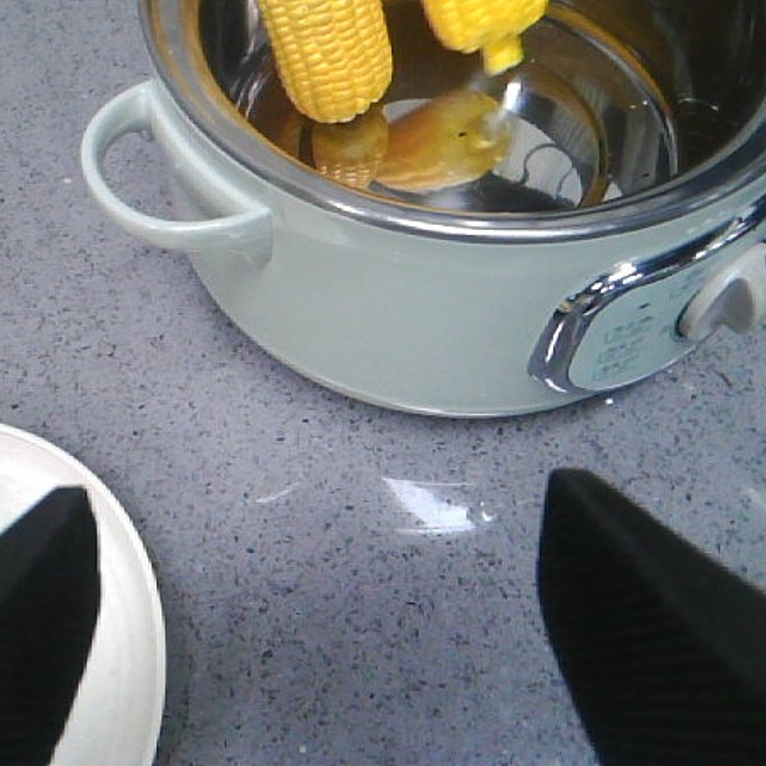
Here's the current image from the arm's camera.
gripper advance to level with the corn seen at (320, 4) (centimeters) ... 23.7
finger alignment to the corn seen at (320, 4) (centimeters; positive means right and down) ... [0.5, -6.7]
